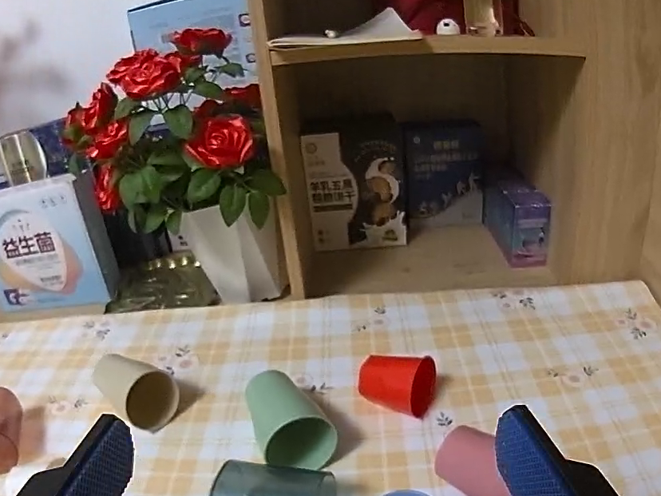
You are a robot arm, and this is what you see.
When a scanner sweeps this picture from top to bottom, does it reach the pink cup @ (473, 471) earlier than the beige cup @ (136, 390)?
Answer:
no
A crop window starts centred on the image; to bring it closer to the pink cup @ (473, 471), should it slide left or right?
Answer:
right
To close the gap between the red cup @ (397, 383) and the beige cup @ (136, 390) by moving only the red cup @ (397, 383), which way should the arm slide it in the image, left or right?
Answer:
left
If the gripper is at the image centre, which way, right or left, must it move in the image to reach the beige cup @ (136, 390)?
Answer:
left
